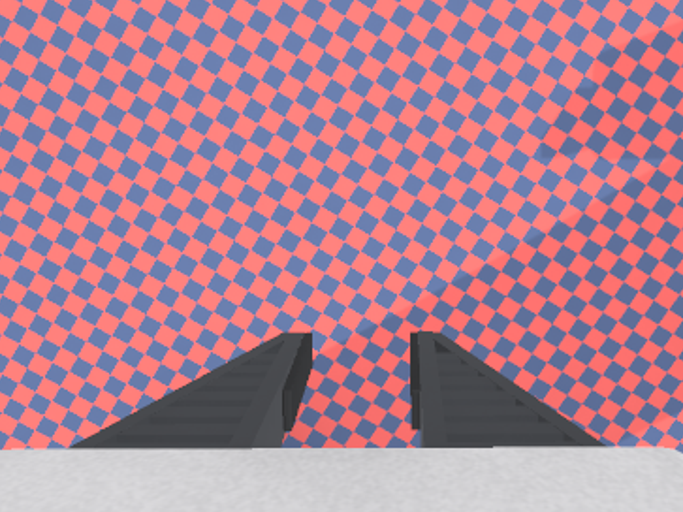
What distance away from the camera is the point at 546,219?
0.300 m

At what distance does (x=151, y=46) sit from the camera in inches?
11.60

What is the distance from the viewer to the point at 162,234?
0.314 m

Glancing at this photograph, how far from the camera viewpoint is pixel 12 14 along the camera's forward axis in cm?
29.6

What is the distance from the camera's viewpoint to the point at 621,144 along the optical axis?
290mm

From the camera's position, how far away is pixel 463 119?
292 mm

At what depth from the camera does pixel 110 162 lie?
30.8cm

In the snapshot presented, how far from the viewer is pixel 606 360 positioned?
0.314 meters

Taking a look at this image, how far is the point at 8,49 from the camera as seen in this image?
30.0 centimetres
